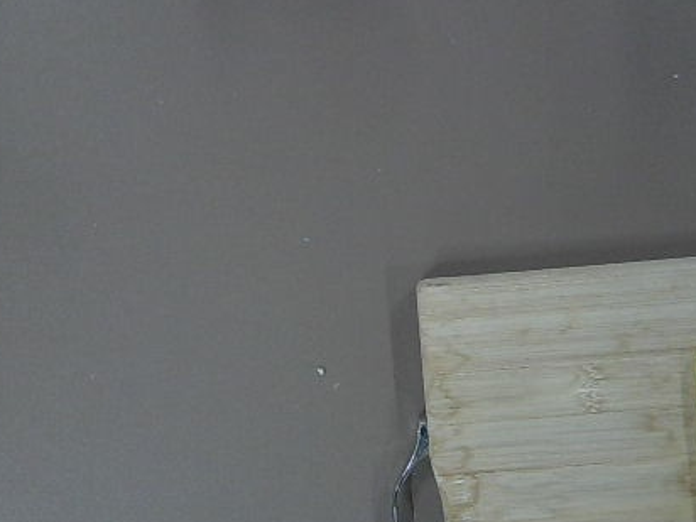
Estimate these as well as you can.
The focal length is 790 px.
Operator: I'd like to know the distance between pixel x=65, y=517 and pixel x=546, y=347. (in cm) Round it. Format: JSON
Robot: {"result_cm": 23}
Operator: I'd like to know the distance between pixel x=184, y=357 and pixel x=441, y=76. (in cm) Round it. Format: JSON
Robot: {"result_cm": 17}
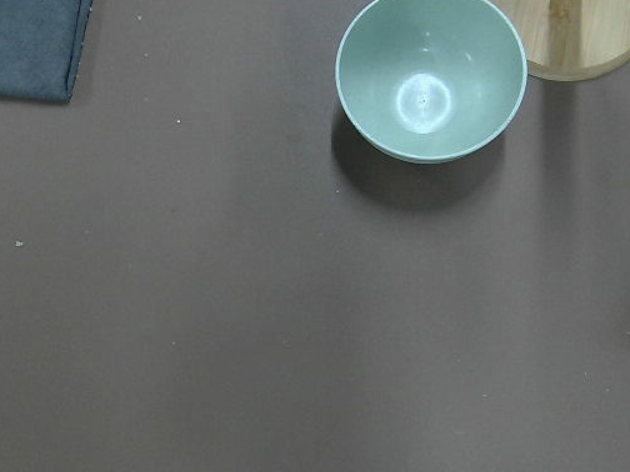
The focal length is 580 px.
Operator: I'd like to know the distance between pixel x=15, y=146 and pixel x=463, y=279. (in cm) Round it. Format: JSON
Robot: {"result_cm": 38}
Operator: I'd like to know the distance between pixel x=188, y=185 and pixel x=63, y=327. (in cm) Round it. Format: JSON
Robot: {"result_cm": 15}
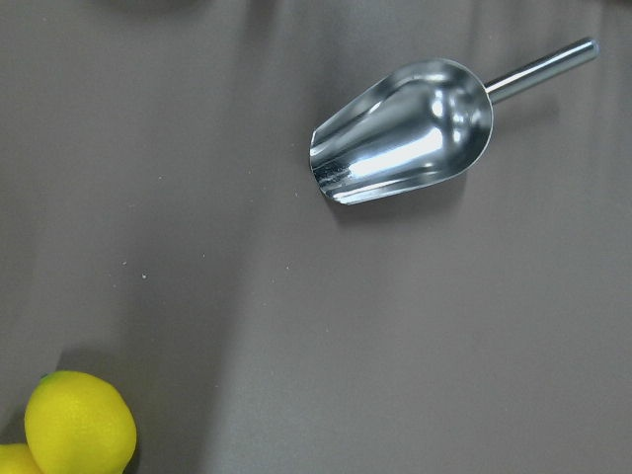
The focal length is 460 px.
Operator: I'd like to know the distance between pixel x=535, y=300 and pixel x=461, y=21. (in cm) Round it. Format: JSON
Robot: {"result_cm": 26}
Operator: I'd like to know the distance between pixel x=302, y=226 and pixel x=293, y=183. (in cm) Round it. Format: JSON
Robot: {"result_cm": 4}
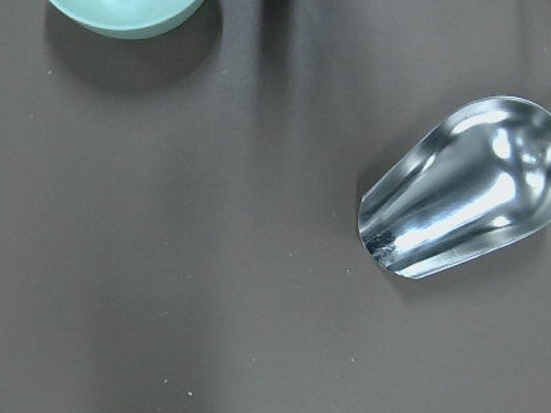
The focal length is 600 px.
Operator: I'd like to know the distance between pixel x=116, y=395 and pixel x=4, y=288. (in cm) Round it. Format: JSON
Robot: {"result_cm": 11}
Operator: I'd like to know the distance between pixel x=84, y=14 and pixel x=77, y=319. (in cm) Round it. Format: JSON
Robot: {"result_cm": 22}
